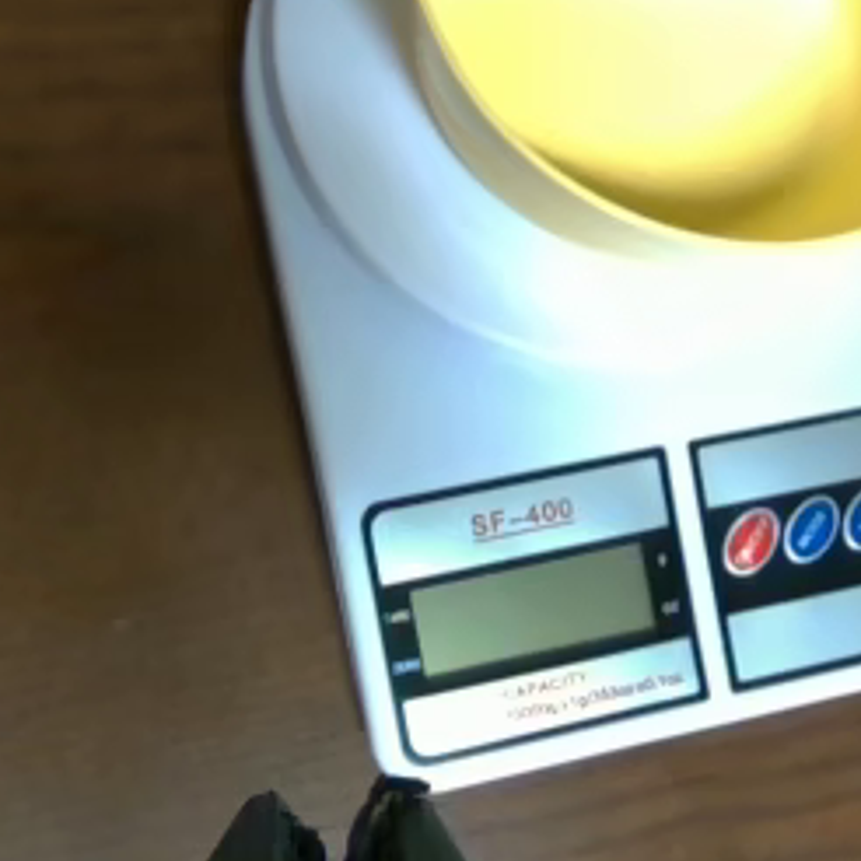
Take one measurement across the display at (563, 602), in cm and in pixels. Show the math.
Physical span: about 5.1 cm
Endpoints: (420, 634), (649, 584)
Span in the image = sqrt((649 - 420)^2 + (634 - 584)^2) = 234 px
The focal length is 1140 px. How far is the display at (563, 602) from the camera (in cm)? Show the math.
Distance = focal length * physical span / span in the image = 1140 * 5.1 / 234 = 24.8 cm
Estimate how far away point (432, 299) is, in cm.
23.2
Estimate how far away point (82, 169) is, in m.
0.261
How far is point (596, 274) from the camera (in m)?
0.230
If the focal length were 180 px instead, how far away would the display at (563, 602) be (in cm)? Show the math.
Distance = focal length * physical span / span in the image = 180 * 5.1 / 234 = 3.9 cm
